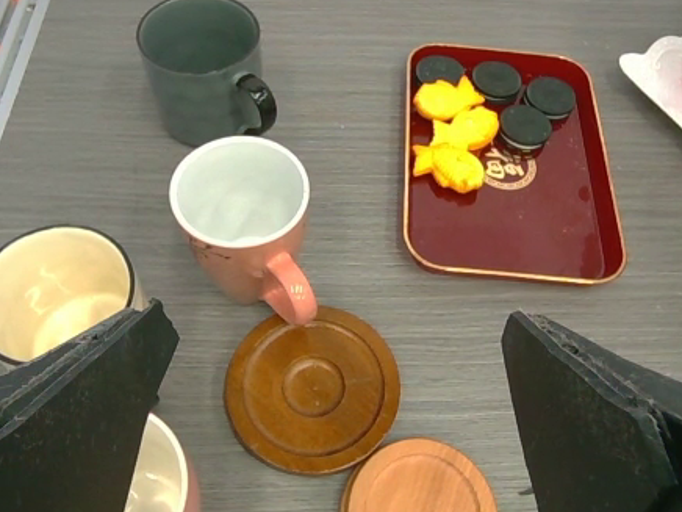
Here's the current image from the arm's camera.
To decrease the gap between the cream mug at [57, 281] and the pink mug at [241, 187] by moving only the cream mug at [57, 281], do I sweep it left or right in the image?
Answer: right
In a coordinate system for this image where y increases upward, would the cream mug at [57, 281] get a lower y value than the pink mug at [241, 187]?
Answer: yes
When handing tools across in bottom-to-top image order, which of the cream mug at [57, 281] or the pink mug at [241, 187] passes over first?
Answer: the cream mug
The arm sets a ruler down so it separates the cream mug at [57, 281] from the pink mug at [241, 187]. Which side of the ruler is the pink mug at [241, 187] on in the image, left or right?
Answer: right
